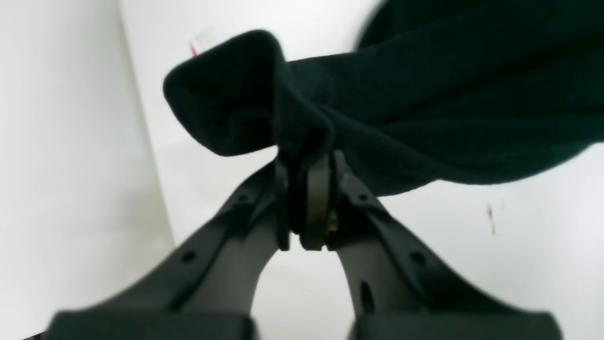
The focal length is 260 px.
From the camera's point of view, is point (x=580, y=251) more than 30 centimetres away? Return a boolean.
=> False
